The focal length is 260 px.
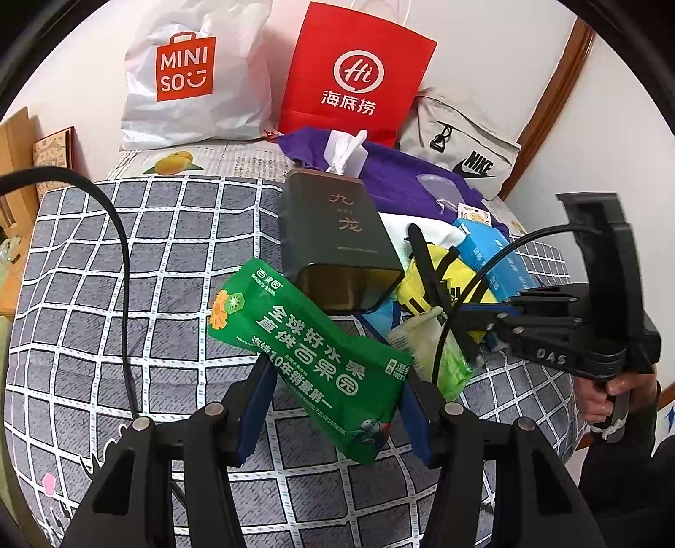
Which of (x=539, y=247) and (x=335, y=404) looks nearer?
(x=335, y=404)

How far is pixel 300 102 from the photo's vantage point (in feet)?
1.197

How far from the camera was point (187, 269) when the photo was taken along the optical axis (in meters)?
0.194

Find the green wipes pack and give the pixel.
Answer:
(312, 358)

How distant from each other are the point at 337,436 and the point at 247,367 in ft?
0.278

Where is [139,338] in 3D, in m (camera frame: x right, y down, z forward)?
(-0.140, 0.033, 0.148)

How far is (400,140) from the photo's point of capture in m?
0.456

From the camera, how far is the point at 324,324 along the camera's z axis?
11.4 cm

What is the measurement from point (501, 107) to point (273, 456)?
0.908m

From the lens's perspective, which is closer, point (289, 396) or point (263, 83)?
point (289, 396)

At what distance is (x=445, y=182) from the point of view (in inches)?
17.57

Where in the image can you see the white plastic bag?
(190, 80)

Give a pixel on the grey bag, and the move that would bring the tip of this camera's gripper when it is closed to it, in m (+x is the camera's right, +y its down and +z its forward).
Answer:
(464, 143), offset (0.273, -0.346, 0.291)

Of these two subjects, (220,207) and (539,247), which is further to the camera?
(539,247)

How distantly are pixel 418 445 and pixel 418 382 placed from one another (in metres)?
0.026

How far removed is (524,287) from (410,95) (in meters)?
0.379

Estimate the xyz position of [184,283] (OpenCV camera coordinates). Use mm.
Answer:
(-121, -8, 187)

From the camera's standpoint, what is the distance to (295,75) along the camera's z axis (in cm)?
31.9

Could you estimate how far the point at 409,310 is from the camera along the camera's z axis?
0.232m

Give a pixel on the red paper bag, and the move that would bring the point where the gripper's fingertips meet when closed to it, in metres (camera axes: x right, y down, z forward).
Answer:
[359, 71], offset (0.045, -0.409, 0.186)

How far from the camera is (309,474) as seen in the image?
0.133 metres
